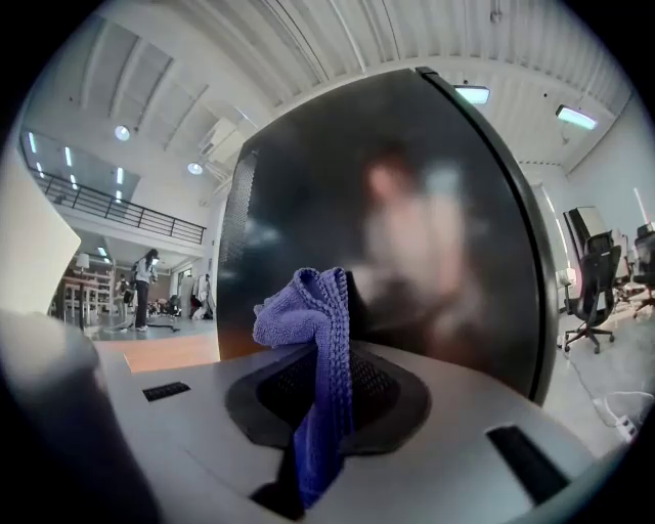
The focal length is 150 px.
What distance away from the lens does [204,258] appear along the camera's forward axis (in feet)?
17.49

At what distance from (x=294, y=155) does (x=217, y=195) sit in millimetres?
7481

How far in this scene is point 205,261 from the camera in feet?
17.42

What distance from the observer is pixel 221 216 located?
18.236ft

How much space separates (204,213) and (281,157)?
7.78m

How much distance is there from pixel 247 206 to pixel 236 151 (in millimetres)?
6087

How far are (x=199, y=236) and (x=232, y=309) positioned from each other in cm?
752.2

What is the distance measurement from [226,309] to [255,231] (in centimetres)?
10.7

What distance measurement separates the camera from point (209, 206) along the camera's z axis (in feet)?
18.41

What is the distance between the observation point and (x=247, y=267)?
16.6cm

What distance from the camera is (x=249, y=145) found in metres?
0.23

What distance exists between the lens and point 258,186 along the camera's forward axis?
18.5cm

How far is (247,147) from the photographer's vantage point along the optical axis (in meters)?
0.23

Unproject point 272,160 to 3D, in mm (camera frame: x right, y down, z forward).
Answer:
(-83, -145, 184)

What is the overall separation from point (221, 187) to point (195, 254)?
2824 millimetres

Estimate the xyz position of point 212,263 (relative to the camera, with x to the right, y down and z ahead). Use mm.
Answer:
(-4798, -28, 5289)

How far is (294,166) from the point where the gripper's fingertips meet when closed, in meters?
0.18

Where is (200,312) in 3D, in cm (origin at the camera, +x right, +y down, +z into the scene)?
(-497.9, 182.4, 464.3)

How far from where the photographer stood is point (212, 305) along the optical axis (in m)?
4.97
